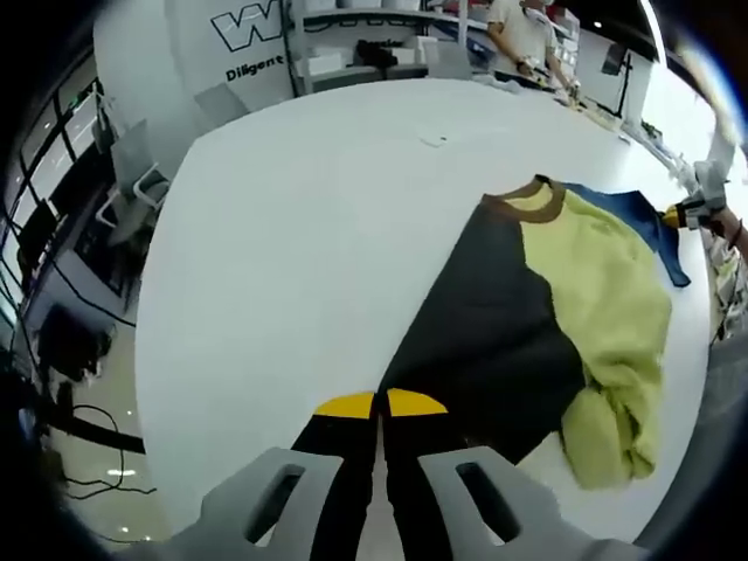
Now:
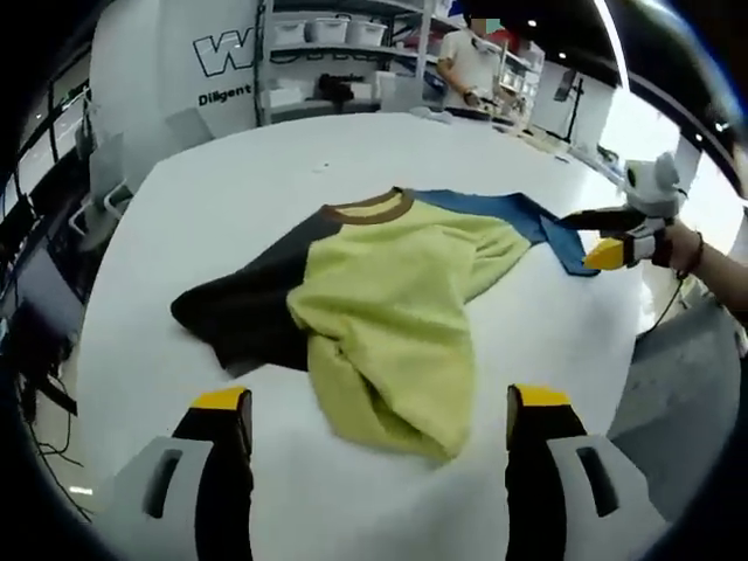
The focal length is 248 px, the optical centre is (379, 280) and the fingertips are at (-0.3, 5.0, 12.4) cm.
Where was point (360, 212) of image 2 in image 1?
[525, 204]
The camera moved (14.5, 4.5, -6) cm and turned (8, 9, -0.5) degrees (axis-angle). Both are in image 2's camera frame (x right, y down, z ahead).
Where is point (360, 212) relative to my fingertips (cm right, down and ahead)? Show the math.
Same point in image 1: (525, 204)
Lens distortion: too large to triangulate
Depth: about 31.7 cm
Right of the camera: about -2.5 cm
Down from the camera: about -9.0 cm
From the fingertips = (right, down, depth) - fingertips = (-2.5, -9.0, 31.7) - (-0.3, 5.0, 12.4) = (-2.2, -14.0, 19.3) cm
Between the fingers? no
